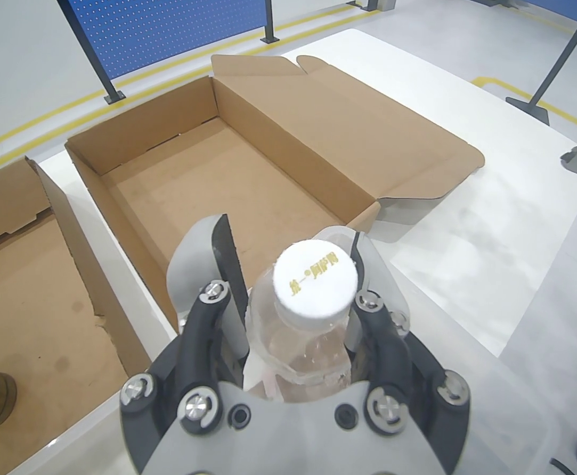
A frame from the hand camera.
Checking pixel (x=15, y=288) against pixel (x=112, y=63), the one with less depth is pixel (x=15, y=288).
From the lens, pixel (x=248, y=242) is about 30.3 centimeters away.
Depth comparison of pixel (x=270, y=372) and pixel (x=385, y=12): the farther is pixel (x=385, y=12).
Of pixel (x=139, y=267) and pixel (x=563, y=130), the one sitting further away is pixel (x=563, y=130).
